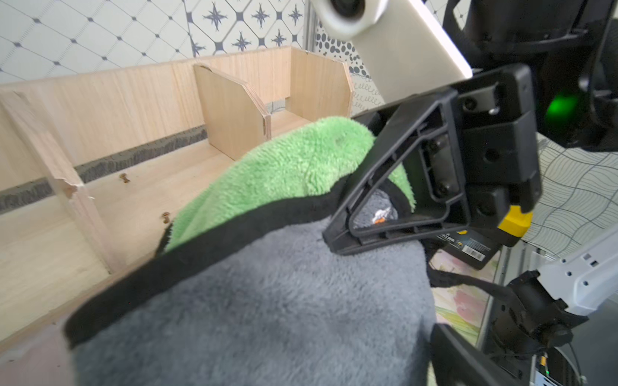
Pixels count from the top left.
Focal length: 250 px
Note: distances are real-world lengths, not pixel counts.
What's the length of the vector from the spot at pixel (391, 186) to the spot at pixel (269, 321)?
Answer: Approximately 7.3 cm.
What's the length of the vector from the spot at pixel (602, 288) to the spot at pixel (463, 306)?
Answer: Approximately 21.6 cm.
What's the length of the vector from the spot at pixel (186, 314) to the spot at pixel (301, 254)?
Answer: Approximately 3.3 cm.
